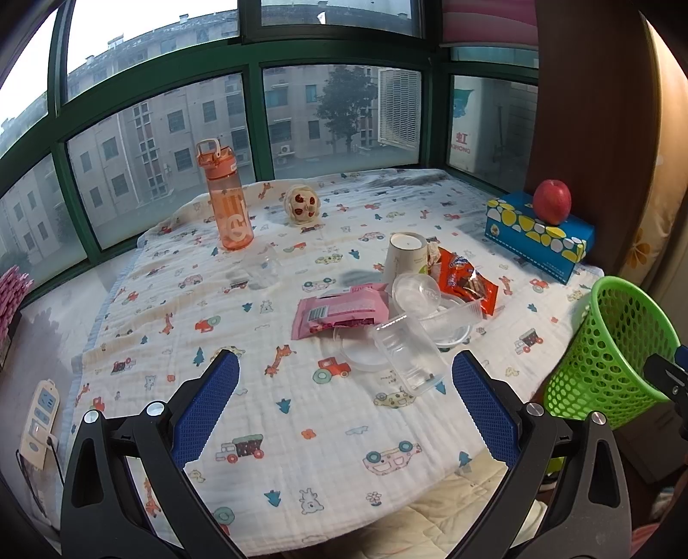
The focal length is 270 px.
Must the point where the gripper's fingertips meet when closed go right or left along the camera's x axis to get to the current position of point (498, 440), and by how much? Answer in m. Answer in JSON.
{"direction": "right", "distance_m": 0.049}

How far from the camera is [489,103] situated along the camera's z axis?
2.730 feet

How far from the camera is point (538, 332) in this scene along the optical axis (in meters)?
0.304

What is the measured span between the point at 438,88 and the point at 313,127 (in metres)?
0.485

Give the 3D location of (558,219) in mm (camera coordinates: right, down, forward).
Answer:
(392, -107, 365)

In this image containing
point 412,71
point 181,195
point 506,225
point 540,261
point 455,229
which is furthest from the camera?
point 412,71

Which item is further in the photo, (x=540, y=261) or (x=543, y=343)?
(x=540, y=261)

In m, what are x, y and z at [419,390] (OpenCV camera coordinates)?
(0.081, 0.125, 0.267)

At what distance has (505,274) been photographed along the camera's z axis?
41.8 cm

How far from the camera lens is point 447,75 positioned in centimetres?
70.2

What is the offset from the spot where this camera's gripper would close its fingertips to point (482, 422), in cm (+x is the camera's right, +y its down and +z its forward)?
(4.9, 1.7, -5.4)

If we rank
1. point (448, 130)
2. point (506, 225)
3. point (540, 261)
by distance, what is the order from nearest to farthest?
point (540, 261) < point (506, 225) < point (448, 130)

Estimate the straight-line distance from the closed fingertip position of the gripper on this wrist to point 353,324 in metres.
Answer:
0.190

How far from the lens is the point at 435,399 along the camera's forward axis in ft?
0.835

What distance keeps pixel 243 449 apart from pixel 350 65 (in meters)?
0.920

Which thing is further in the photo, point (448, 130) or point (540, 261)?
point (448, 130)

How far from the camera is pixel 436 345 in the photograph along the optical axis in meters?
0.306

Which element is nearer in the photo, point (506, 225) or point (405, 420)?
point (405, 420)

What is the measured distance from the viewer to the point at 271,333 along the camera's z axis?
348 millimetres

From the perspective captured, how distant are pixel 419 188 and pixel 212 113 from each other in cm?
64.6

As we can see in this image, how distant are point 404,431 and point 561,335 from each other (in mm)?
273

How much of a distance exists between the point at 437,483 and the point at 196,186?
831 mm

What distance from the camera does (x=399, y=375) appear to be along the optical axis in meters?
0.286

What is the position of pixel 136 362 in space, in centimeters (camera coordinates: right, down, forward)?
(-32.2, 13.0, 29.7)

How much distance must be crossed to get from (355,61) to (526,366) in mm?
846

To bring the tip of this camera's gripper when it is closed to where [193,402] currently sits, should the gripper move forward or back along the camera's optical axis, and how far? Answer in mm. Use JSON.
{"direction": "back", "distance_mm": 61}

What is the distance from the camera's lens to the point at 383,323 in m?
0.301
